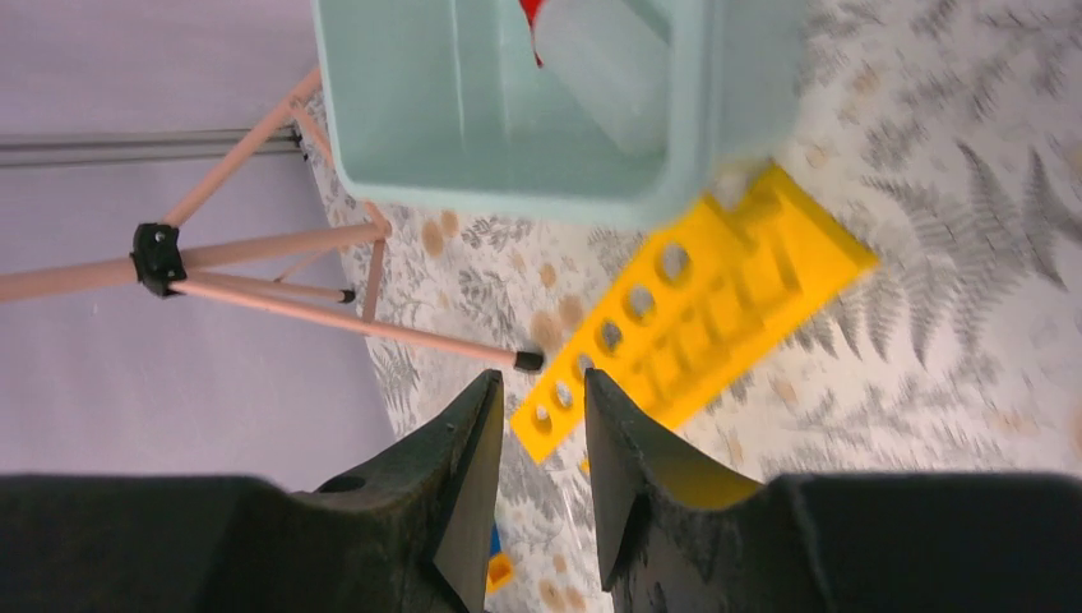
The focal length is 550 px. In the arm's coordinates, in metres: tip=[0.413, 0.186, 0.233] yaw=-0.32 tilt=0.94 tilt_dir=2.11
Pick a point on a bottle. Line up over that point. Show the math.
Bottle: at (599, 47)
Going straight down, the gripper lands at: (836, 257)
Error right in the image ≈ -0.131 m
Error up in the image ≈ 0.109 m
Image right, in the arm's axes = (cos(yaw), sin(yaw)) = (cos(-0.32), sin(-0.32)) = (0.949, -0.315)
Image up, in the arm's axes = (-sin(yaw), cos(yaw)) = (0.315, 0.949)
Move = error right × image right + error up × image up = -0.131 × (0.949, -0.315) + 0.109 × (0.315, 0.949) = (-0.090, 0.145) m
Goal = tip + move = (0.413, 0.186) + (-0.090, 0.145) = (0.323, 0.331) m
Length of the move = √((-0.090)² + 0.145²) = 0.171 m
Lined up before moving (within 0.02 m)? 0.171 ≥ 0.02, so no
